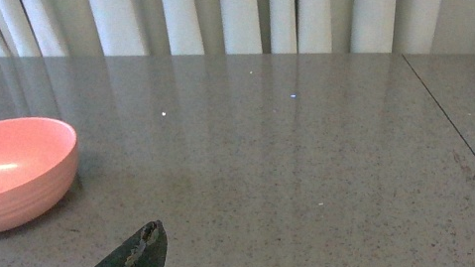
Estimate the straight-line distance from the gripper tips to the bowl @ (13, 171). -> About 379 mm straight-line.
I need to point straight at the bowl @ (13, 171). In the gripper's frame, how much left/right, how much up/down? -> Shift 264 mm left and 142 mm down.
